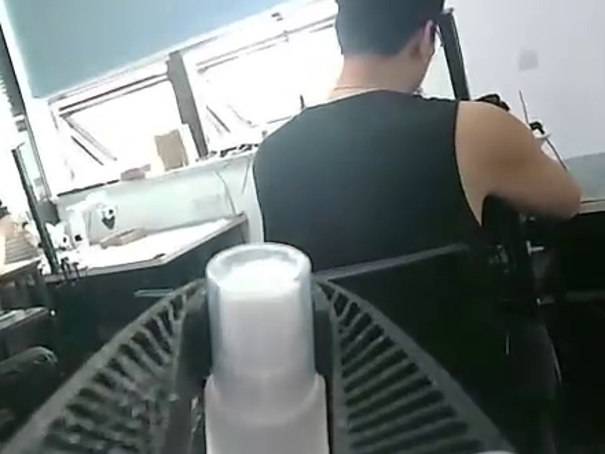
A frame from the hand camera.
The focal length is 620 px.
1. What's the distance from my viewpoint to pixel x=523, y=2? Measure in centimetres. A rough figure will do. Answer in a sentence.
I'd say 163 cm.
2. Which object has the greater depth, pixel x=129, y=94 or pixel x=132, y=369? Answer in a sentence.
My answer is pixel x=129, y=94.
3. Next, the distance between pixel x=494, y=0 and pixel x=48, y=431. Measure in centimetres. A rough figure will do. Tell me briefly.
Approximately 181 cm.
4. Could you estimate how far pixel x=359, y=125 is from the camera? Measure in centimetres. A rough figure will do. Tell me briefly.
85 cm from the camera.
